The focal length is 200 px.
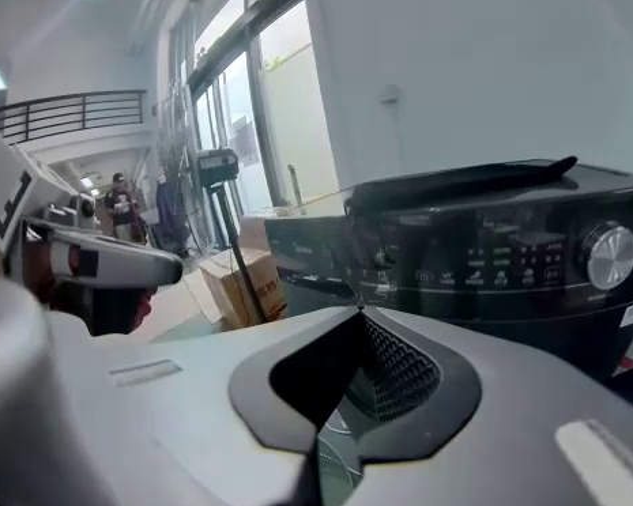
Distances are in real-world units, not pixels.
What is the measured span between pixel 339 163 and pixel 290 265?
0.838m

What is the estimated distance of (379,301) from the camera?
0.269 meters

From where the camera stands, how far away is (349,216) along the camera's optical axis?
0.809ft

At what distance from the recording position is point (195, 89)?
2.144 m

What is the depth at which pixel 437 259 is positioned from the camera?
0.194 meters

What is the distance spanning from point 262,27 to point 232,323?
8.180 ft

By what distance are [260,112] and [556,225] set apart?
2082 millimetres

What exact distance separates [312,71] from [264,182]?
1093 mm

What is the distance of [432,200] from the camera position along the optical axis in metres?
0.202

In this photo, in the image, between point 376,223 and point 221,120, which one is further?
point 221,120

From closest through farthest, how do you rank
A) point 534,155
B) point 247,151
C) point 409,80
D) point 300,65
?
point 534,155 → point 409,80 → point 300,65 → point 247,151

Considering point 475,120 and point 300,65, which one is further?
point 300,65

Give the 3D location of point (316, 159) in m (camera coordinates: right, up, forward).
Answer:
(-0.020, 0.691, 1.448)

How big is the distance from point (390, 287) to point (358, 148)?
88.6cm

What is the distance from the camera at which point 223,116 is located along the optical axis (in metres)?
2.007

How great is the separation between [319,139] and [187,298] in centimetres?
191.4

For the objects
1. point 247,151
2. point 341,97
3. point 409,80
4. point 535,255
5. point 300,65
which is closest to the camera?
point 535,255

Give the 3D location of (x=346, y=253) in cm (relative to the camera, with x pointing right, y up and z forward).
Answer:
(3.9, -0.1, 27.2)

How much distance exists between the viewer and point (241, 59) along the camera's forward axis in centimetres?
153.0

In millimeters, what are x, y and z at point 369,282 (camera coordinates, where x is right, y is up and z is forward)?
(68, -40, 266)

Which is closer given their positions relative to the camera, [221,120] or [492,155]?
[492,155]

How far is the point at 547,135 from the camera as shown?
0.374 m

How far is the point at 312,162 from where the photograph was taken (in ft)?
4.870
